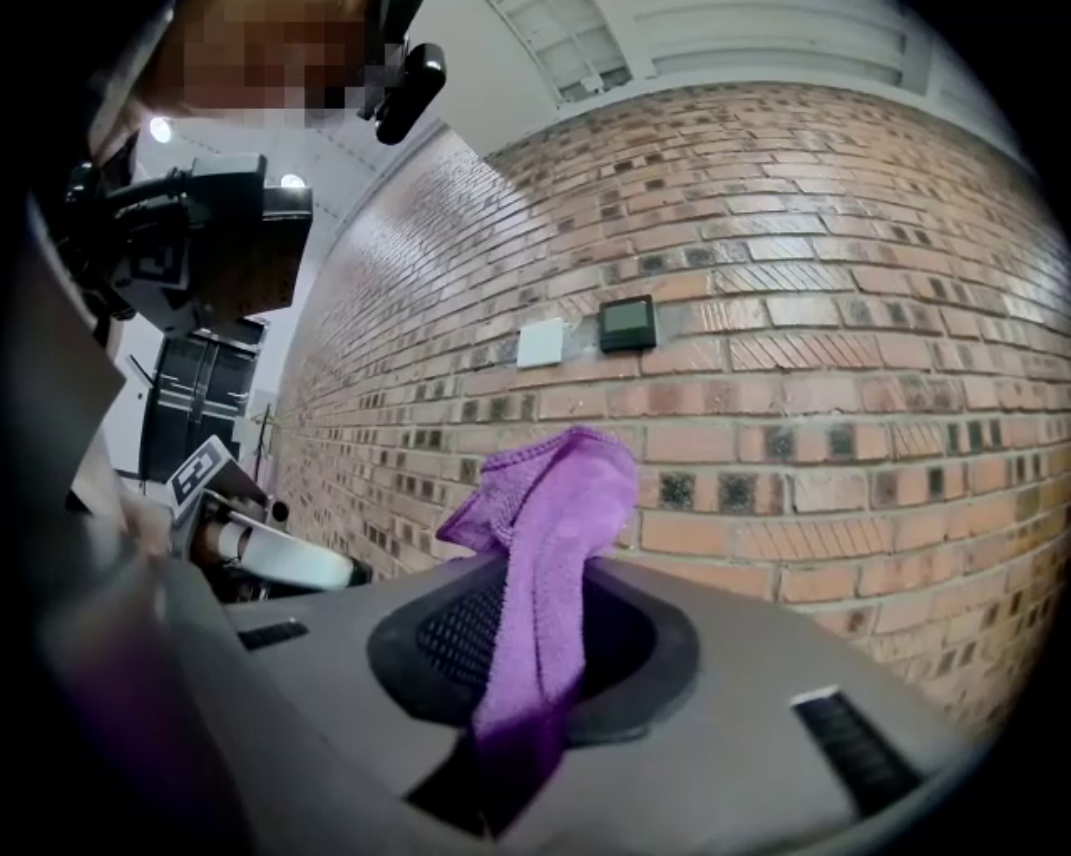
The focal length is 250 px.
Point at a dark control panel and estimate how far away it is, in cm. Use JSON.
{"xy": [628, 323], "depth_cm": 36.4}
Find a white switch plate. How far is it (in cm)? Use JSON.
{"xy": [539, 343], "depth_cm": 45.3}
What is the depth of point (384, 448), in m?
0.70
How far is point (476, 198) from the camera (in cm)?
74.0
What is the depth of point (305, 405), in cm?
154.9
